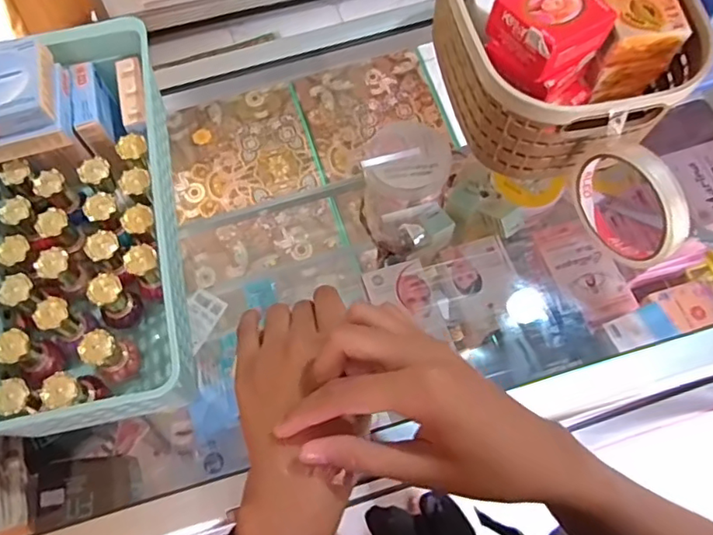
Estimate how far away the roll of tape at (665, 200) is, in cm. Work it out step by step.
Edge pixels: (588, 154), (675, 253)
True size ≈ 9.1 cm
Size in the image = √((675 - 588)² + (253 - 154)²) = 132 px
Focal length ≈ 560 px
Distance = focal length · true size / size in the image = 560 · 9.1 / 132 = 38.6 cm
